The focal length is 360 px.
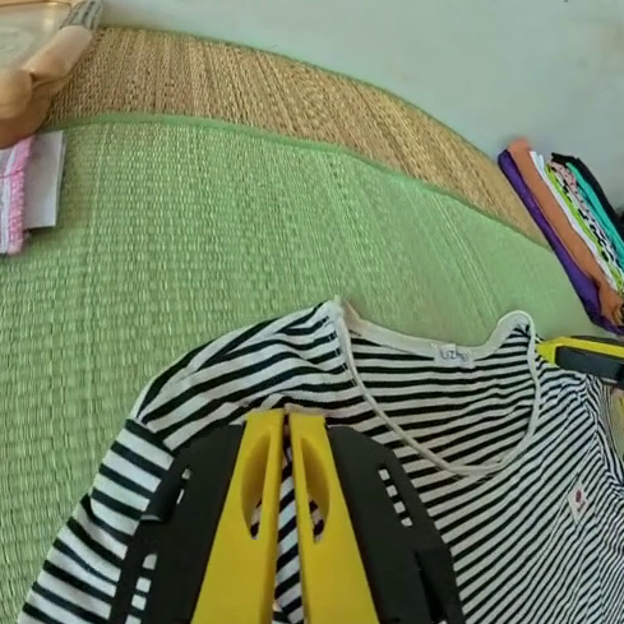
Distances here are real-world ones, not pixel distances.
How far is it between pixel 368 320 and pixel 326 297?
0.045 meters

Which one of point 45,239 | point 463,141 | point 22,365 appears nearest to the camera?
point 22,365

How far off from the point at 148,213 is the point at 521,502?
18.33 inches

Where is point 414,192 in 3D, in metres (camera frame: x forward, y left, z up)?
(0.538, -0.152, 0.187)

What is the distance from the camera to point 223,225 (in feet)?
1.025

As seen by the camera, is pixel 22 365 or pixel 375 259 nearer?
pixel 22 365

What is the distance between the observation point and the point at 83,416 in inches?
6.92

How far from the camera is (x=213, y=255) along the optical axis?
28.8cm

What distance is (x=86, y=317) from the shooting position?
210 millimetres

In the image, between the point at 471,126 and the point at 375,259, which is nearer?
the point at 375,259

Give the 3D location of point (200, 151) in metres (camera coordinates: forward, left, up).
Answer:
(0.357, 0.109, 0.173)

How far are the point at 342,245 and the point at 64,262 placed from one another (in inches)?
9.96

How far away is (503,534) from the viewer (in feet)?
0.941

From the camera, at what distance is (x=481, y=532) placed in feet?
0.898

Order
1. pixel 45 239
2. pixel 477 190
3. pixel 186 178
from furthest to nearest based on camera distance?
1. pixel 477 190
2. pixel 186 178
3. pixel 45 239

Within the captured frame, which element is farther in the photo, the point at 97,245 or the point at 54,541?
the point at 97,245

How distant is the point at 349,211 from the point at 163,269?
23.1cm

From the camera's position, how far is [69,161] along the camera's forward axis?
27.7cm

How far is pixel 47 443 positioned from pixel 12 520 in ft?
0.158

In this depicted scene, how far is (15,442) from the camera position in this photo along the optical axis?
0.149 m

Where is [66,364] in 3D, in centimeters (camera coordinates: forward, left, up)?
(18.8, 14.9, -2.3)

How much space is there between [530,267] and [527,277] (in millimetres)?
59

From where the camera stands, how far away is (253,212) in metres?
0.339
